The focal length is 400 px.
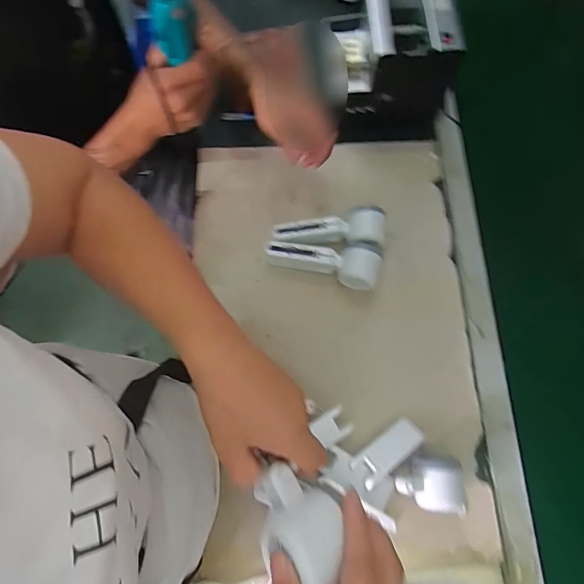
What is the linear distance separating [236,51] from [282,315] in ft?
1.294

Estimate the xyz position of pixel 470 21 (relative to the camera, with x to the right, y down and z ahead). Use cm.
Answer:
(37.3, -56.8, 83.1)

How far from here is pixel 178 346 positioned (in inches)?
10.88

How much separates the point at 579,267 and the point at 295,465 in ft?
2.109

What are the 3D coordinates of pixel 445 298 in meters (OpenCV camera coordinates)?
(0.223, 0.009, 0.576)

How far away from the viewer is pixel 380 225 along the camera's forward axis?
58.1cm

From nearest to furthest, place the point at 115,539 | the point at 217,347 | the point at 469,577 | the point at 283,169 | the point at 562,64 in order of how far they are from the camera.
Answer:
the point at 115,539 → the point at 217,347 → the point at 469,577 → the point at 283,169 → the point at 562,64

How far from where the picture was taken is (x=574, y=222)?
667 millimetres

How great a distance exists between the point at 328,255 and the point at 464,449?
0.314m

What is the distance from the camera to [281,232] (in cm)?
58.5

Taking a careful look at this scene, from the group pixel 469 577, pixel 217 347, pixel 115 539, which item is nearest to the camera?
pixel 115 539

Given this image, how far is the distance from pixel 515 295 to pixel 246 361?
630mm

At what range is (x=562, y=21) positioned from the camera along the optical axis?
764 mm

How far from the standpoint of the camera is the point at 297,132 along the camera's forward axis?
1.881 feet

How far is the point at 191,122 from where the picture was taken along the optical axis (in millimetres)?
520

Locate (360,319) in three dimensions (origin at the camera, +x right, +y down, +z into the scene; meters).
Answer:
(0.099, 0.040, 0.574)

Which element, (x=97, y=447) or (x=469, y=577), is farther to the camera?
(x=469, y=577)

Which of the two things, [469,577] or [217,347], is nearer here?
[217,347]

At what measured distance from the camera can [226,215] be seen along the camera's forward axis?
0.637 meters

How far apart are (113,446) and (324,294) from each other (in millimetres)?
398

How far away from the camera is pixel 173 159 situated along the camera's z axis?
0.795 meters

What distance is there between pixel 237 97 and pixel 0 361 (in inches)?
22.51

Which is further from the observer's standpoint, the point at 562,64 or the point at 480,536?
the point at 562,64
